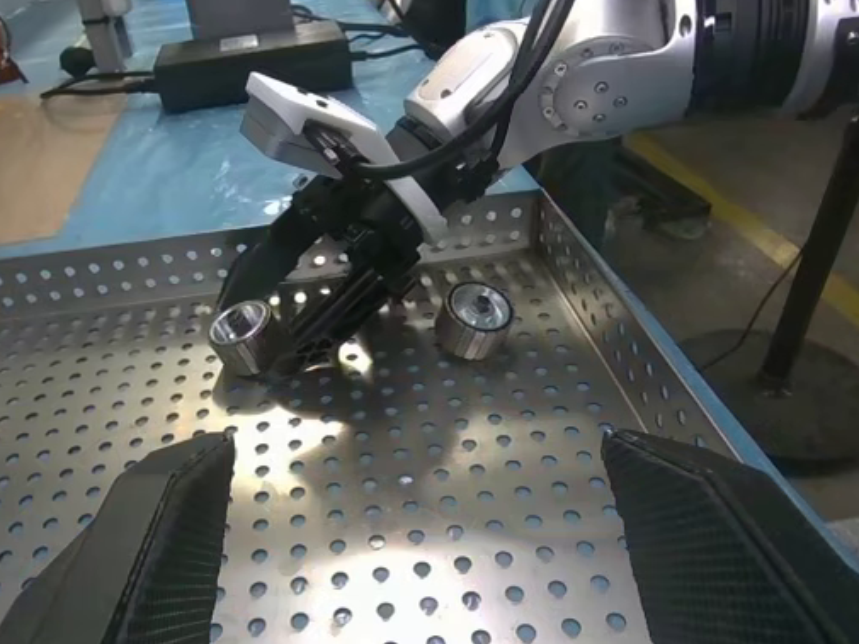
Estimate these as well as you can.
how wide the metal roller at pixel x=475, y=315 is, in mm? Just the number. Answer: 32
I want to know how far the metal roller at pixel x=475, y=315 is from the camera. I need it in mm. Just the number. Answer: 321
